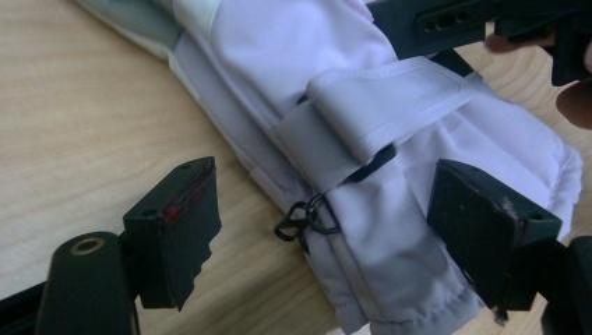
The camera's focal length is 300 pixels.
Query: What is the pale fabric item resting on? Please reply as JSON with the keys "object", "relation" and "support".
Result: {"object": "pale fabric item", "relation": "on", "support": "light wooden surface"}
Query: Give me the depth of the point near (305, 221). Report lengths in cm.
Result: About 9.4 cm.
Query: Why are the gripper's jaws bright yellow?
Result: They aren't yellow; they're black.
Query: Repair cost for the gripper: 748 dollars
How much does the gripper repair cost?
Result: The gripper repair costs 748 dollars.
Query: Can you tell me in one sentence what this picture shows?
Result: A pale lavender fabric item with a strap and a black cord lies on a light wooden surface, with black gripper jaws on either side and part of a hand at the upper right.
